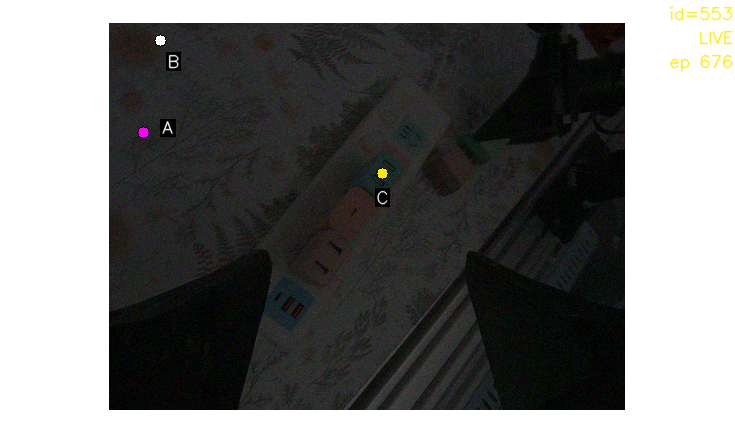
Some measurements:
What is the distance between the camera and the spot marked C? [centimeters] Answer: 26.6
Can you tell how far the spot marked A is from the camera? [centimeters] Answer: 27.4
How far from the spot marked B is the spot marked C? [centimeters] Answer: 24.4
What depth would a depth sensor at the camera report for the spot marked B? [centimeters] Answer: 29.2
